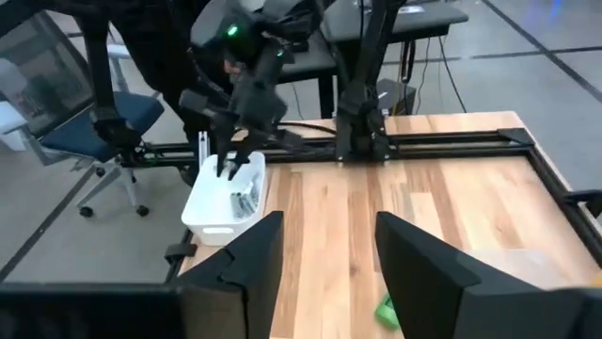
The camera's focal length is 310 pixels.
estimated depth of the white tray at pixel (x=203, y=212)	0.62 m
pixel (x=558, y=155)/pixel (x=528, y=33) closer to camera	pixel (x=558, y=155)
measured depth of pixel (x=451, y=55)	2.99 m
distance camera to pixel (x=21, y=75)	1.59 m
